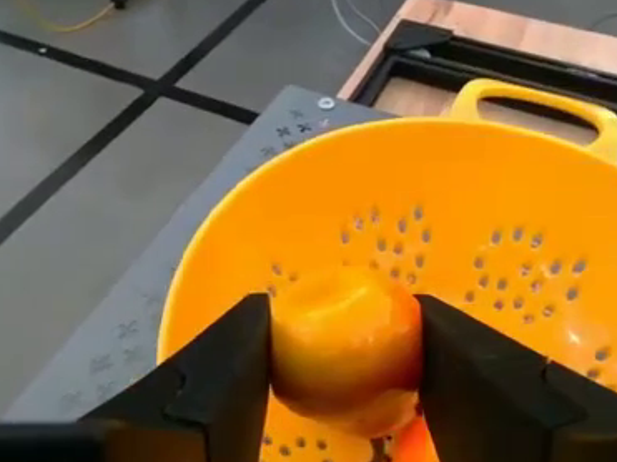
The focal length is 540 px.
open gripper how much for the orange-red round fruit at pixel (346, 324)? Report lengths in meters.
Maybe 0.024 meters.
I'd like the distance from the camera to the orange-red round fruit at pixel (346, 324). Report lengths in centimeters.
The orange-red round fruit at pixel (346, 324) sits about 8.3 centimeters away.
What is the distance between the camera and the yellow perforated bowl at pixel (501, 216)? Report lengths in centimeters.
That's 18.3 centimeters.
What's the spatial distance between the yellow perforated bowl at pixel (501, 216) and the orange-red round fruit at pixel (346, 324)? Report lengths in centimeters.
Close to 11.9 centimeters.
